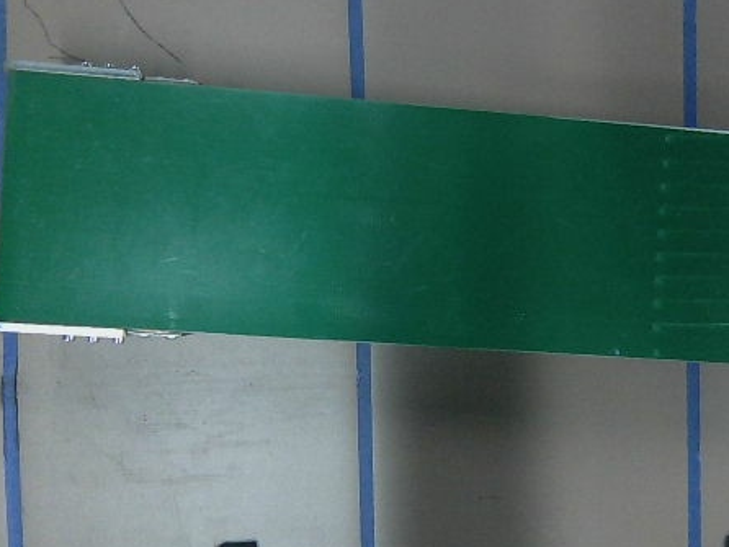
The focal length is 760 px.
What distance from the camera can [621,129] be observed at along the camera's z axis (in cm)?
47.1

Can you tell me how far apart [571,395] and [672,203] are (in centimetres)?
15.8

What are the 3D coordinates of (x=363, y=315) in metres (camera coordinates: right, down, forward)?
(0.000, 0.026, 0.467)

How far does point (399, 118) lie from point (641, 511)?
334 mm

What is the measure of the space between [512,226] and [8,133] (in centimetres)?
30.8

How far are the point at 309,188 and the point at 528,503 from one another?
10.89 inches

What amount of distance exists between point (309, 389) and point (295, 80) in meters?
0.22

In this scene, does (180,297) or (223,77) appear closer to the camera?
(180,297)

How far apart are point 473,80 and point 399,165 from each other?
0.11 meters

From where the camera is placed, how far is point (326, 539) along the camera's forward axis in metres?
0.54

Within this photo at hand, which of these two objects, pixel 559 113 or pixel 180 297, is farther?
pixel 559 113

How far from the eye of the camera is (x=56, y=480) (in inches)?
21.30

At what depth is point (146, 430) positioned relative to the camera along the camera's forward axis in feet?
1.77

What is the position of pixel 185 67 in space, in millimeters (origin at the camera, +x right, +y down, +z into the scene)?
(-124, -143, 539)

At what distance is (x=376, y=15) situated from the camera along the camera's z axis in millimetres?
539

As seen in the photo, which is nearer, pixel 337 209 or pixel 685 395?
pixel 337 209

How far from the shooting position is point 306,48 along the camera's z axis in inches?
21.21

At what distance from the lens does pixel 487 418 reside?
1.771 feet

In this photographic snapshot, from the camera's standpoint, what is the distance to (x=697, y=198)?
1.543 ft

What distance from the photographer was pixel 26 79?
0.47m

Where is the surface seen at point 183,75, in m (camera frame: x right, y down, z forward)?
(-0.125, -0.137, 0.539)
